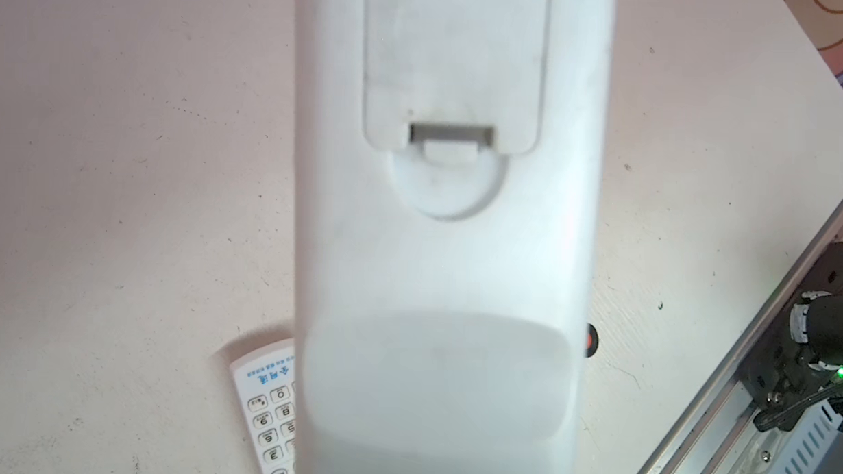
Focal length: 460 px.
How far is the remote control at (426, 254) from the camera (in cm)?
6.8
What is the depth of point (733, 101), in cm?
48.2
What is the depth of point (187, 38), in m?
0.337
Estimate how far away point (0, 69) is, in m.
0.300
